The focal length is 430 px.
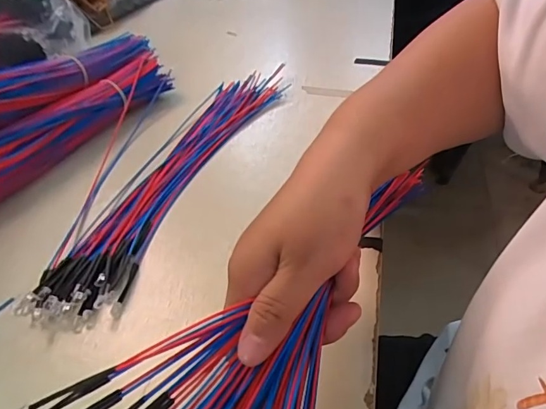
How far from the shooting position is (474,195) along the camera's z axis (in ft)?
4.114

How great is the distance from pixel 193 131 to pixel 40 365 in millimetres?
241

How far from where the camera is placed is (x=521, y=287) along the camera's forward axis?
20.0 cm

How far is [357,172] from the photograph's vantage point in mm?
226

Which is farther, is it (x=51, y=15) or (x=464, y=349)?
(x=51, y=15)

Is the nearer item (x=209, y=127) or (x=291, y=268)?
(x=291, y=268)

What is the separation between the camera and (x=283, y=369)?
22.3 cm

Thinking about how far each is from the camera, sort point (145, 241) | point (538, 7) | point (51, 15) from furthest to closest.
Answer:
point (51, 15)
point (145, 241)
point (538, 7)

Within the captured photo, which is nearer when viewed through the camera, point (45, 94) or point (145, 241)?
point (145, 241)

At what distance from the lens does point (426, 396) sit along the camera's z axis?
1.283 feet

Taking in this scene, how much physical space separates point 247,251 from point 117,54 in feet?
1.191

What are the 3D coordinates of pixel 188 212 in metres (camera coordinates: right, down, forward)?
(-0.070, 0.007, 0.394)

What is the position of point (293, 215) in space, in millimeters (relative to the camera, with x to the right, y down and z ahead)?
(12, 6, 216)

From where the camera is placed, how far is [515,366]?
187 millimetres

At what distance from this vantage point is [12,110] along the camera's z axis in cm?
40.8

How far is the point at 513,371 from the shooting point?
0.618ft

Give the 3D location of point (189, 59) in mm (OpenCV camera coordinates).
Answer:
(-114, -210, 650)

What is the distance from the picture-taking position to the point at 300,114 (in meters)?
0.494

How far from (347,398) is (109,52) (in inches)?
16.79

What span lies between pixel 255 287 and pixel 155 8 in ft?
1.931

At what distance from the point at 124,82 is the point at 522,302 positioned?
0.429 meters

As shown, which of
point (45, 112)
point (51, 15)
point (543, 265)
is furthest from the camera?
point (51, 15)

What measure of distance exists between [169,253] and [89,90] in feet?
0.662
